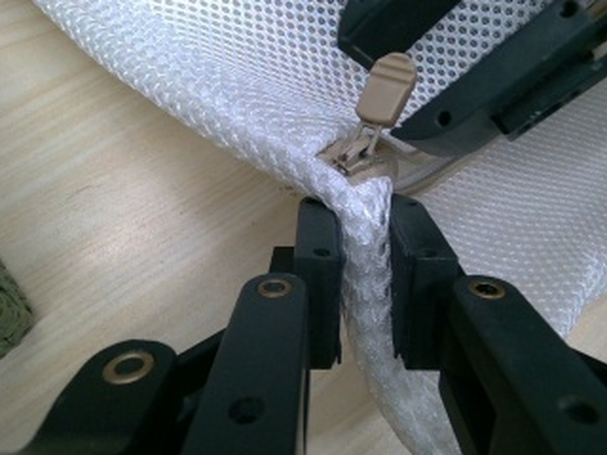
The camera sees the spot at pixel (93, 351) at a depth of 13.3 cm.
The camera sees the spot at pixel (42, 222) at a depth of 14.5 cm.
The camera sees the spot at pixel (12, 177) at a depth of 14.9 cm.
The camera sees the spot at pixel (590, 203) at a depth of 15.9 cm.
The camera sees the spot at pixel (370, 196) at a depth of 9.0 cm.
